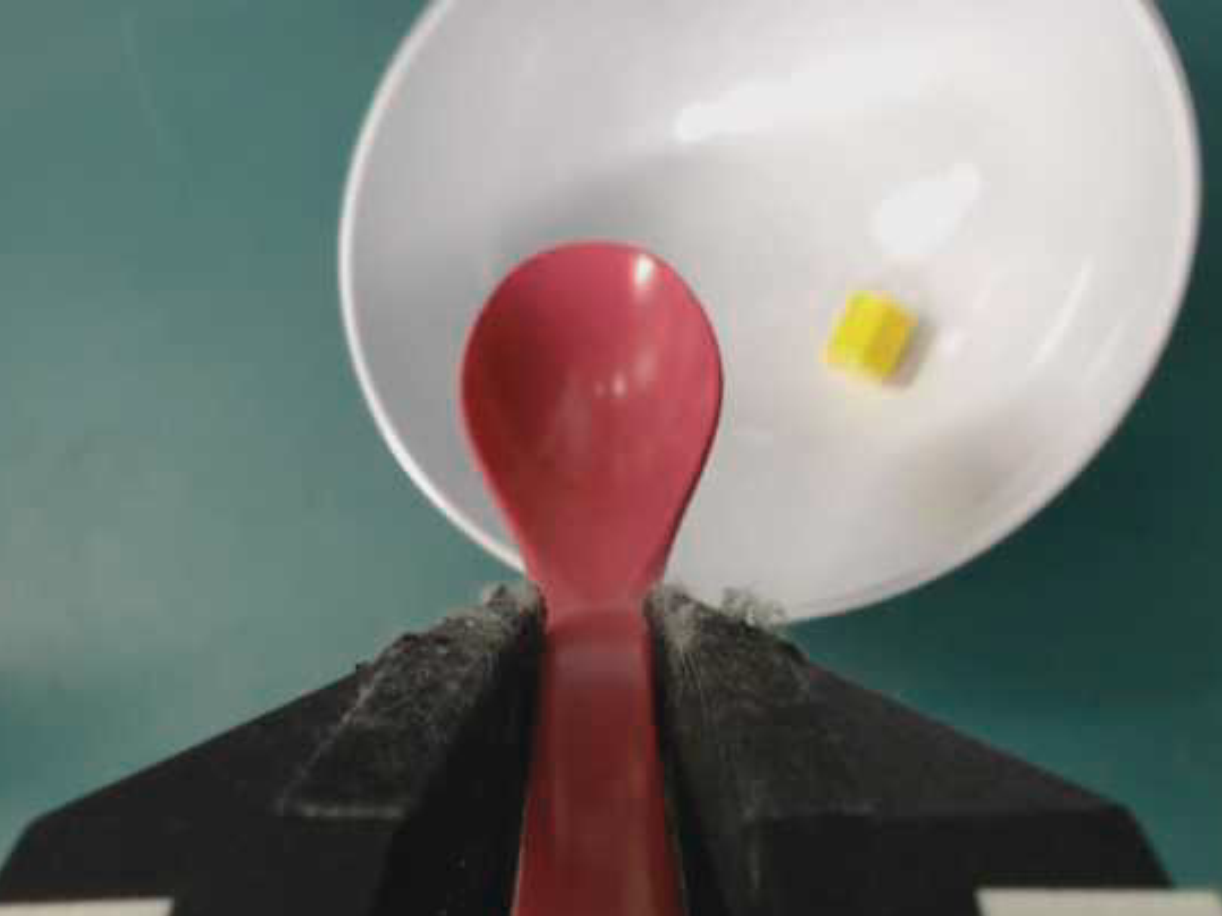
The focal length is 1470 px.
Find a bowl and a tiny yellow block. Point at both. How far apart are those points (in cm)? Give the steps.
Bowl: pixel (973, 159), depth ≈ 30.2 cm
Tiny yellow block: pixel (871, 329), depth ≈ 29.7 cm
Offset in the image plane ≈ 4.2 cm
Depth offset = 30.2 - 29.7 = 0.5 cm
Total distance = √(offset in the image plane² + depth offset²) = √(4.2² + 0.5²) = 4.2 cm
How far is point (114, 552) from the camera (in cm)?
36.7
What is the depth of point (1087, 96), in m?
0.276
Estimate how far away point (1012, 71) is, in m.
0.290
